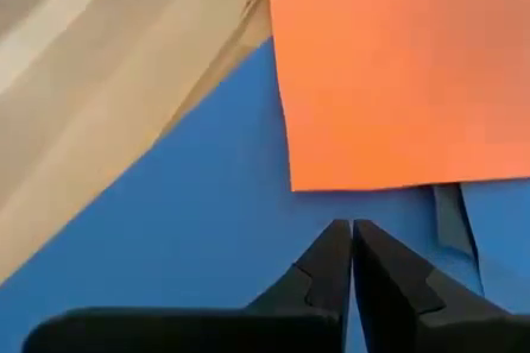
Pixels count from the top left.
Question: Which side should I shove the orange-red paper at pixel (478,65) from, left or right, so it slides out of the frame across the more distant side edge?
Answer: Right.

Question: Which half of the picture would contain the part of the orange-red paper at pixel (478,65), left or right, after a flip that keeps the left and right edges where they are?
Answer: Right.

